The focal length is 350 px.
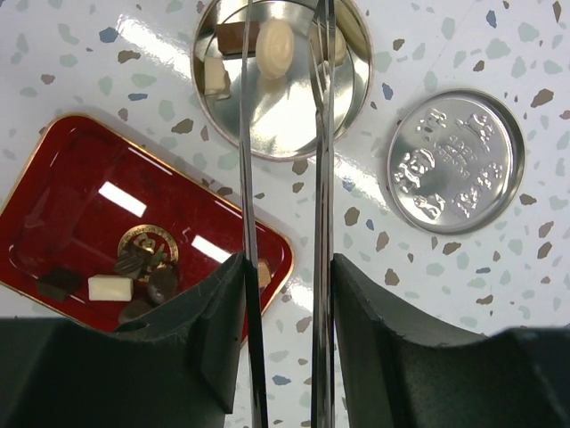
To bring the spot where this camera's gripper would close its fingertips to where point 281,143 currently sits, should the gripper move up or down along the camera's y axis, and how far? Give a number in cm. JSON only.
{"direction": "up", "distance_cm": 8.8}

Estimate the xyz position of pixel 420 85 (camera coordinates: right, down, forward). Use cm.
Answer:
(12.1, -12.6, 32.6)

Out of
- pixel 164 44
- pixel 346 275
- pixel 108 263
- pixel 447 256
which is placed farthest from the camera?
pixel 447 256

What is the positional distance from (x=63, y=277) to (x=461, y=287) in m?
0.388

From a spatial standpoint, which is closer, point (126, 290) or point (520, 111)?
point (126, 290)

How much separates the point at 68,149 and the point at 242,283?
0.855 ft

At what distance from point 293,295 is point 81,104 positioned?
25.9cm

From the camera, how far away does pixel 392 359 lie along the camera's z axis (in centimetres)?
6.3

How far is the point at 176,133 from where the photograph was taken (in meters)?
0.313

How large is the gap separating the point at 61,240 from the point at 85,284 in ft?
0.152

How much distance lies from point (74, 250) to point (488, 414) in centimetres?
35.8

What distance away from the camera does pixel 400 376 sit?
0.059 meters

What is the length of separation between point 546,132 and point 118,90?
0.408 metres

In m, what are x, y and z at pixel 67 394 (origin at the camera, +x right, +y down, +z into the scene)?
(-0.023, 0.018, 0.035)

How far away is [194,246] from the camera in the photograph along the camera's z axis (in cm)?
33.0

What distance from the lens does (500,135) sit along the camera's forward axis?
0.340 metres

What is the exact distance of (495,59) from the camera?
329mm

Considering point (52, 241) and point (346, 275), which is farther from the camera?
point (52, 241)

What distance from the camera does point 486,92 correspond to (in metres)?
0.333

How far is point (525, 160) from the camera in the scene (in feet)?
1.129

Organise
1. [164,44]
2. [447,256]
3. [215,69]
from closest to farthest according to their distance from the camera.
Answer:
[215,69]
[164,44]
[447,256]

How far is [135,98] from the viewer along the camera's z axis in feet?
0.999

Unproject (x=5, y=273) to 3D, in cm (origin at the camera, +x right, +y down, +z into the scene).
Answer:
(-25.3, 4.7, 30.5)

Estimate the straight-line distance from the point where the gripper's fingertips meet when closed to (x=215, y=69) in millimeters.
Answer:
196

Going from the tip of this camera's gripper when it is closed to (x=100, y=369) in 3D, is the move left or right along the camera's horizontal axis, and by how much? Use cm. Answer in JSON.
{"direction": "left", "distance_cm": 2.1}

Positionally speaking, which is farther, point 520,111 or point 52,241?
point 520,111

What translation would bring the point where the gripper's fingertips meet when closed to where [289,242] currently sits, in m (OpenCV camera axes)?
(-0.001, 0.003, 0.170)
